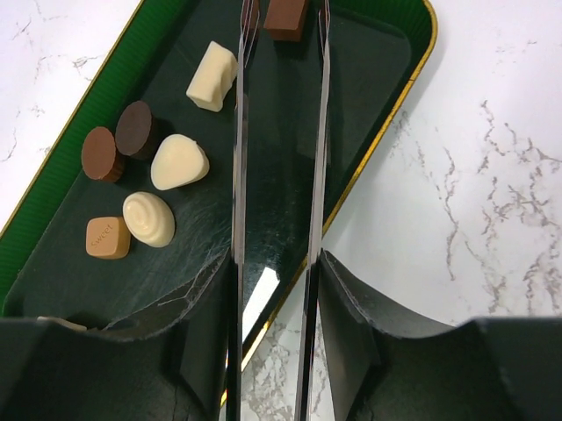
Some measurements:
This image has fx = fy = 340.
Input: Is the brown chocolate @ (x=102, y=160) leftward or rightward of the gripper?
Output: Left
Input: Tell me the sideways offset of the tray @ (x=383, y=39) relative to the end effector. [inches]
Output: Right by 2.5 inches
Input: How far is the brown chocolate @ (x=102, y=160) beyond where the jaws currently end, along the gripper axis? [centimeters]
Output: Around 8.3 centimeters
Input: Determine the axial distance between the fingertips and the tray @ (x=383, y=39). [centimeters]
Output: Around 12.8 centimeters
